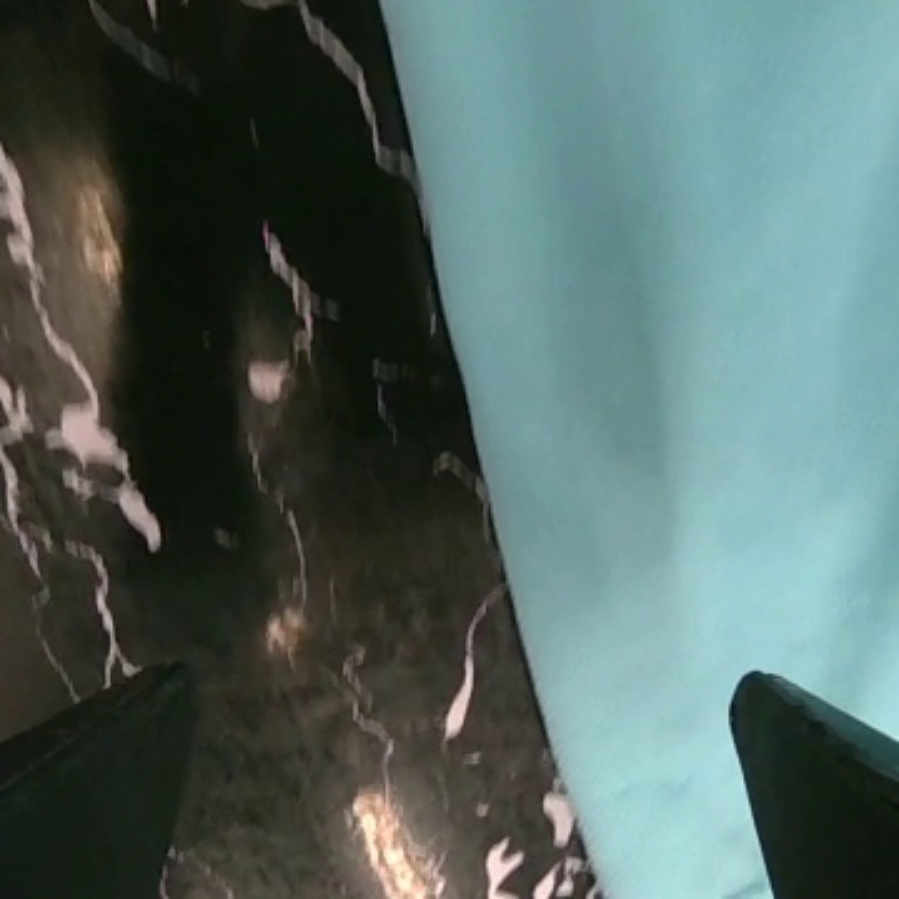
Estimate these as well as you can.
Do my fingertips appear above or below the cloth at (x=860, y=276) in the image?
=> below
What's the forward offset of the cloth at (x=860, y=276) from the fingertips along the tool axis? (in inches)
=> about 2.0 in
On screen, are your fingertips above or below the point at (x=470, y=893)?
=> above
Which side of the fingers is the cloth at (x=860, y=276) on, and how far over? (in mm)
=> right 61 mm
